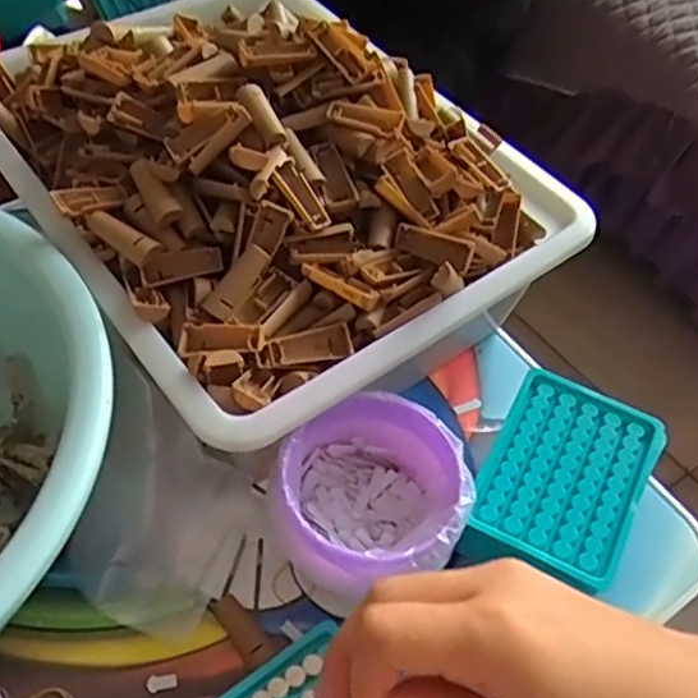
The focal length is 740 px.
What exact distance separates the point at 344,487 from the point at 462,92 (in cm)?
91.4

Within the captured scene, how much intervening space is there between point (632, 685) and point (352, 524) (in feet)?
0.88

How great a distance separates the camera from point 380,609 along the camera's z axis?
223mm

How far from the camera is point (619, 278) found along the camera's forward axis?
1.27 metres

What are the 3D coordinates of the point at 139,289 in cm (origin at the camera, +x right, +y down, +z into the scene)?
(-12.8, -3.6, 44.8)

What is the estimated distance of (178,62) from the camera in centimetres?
49.3

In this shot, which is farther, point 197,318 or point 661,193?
point 661,193

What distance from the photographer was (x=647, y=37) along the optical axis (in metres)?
1.07

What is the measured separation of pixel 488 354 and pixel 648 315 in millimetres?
759

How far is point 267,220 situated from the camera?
17.95 inches

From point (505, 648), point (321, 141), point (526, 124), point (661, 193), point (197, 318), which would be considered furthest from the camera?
point (526, 124)

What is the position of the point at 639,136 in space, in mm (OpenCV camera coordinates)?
(434, -318, 1108)

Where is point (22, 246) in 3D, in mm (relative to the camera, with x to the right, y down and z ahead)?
(-203, -64, 455)

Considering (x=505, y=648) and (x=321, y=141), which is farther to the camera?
(x=321, y=141)

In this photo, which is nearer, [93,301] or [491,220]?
[93,301]

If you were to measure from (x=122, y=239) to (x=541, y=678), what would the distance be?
1.140 ft

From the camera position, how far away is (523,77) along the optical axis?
4.112 feet

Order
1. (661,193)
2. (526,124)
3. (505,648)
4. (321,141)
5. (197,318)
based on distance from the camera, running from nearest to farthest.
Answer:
(505,648)
(197,318)
(321,141)
(661,193)
(526,124)

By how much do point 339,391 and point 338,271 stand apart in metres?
0.08

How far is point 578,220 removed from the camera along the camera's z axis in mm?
518

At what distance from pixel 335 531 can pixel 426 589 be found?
23.7 centimetres

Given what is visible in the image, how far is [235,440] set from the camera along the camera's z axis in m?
0.41

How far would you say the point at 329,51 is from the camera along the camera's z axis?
49.9cm
